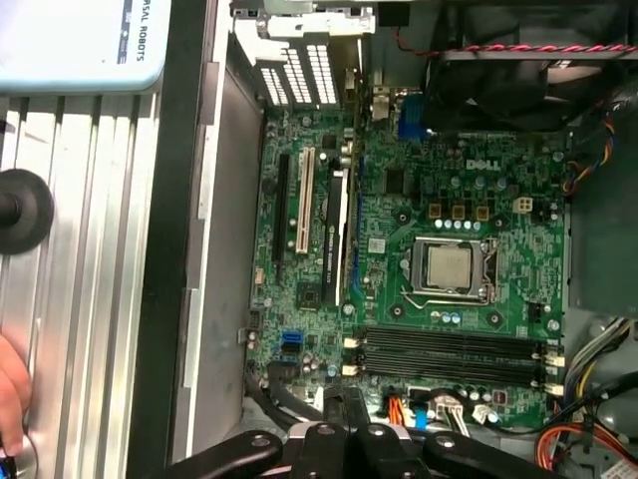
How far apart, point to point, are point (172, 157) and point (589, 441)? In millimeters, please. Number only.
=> 305
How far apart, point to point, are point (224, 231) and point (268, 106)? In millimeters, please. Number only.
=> 123
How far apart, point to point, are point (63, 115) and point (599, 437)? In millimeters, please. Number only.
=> 519
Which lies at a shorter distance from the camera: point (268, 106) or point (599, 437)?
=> point (599, 437)
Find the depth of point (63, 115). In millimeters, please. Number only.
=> 382
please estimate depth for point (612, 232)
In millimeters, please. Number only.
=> 261
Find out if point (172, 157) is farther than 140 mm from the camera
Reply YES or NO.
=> YES
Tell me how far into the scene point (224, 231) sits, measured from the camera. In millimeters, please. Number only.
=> 273
